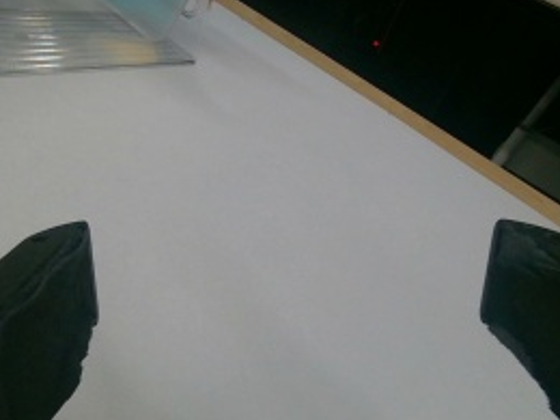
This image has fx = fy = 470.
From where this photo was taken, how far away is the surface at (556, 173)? approximately 1.582 m
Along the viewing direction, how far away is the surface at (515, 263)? approximately 0.089 m
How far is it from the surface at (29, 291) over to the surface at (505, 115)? approximately 1.765 m
